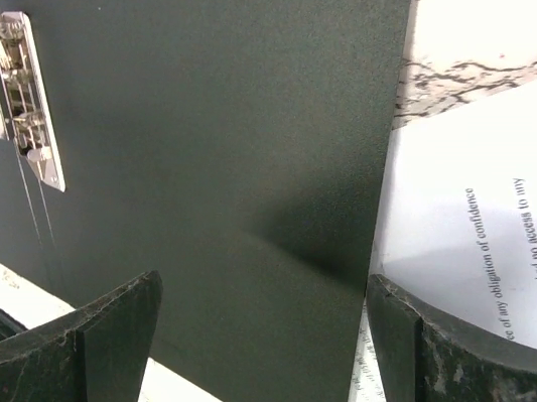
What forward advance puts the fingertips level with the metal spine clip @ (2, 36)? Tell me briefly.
Approx. 5.1 in.

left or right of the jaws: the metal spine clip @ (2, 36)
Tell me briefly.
Hmm, left.

